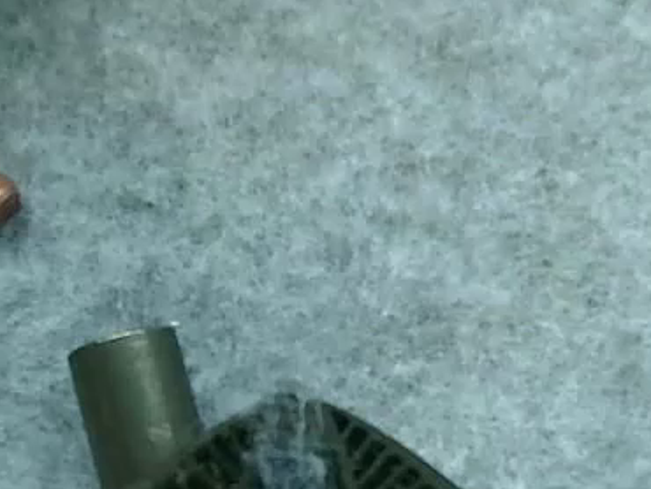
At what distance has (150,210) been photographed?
14.5 cm

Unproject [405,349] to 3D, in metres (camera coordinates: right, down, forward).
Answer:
(0.014, 0.018, 0.137)

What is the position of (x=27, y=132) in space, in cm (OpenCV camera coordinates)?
(-5.5, -2.1, 15.0)

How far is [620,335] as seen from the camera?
0.14 meters

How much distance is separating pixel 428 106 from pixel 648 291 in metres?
0.05

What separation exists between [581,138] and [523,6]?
27 mm

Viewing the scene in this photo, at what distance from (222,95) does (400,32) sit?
35 millimetres

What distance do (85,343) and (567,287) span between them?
8.2 cm

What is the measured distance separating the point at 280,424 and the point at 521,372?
1.86 inches

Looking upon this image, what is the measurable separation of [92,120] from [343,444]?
78mm

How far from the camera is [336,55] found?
148 mm

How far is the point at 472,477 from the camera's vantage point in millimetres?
133

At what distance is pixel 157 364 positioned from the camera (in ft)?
0.42

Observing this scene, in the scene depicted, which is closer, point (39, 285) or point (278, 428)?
point (278, 428)

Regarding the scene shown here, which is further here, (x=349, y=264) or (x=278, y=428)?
(x=349, y=264)

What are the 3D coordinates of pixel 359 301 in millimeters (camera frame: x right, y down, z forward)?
(6, 10, 139)

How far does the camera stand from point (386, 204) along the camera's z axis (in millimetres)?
142

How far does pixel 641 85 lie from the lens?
14.3cm

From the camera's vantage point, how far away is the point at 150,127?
0.15 m

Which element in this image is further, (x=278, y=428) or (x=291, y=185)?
(x=291, y=185)

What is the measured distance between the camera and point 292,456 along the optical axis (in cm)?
10.7
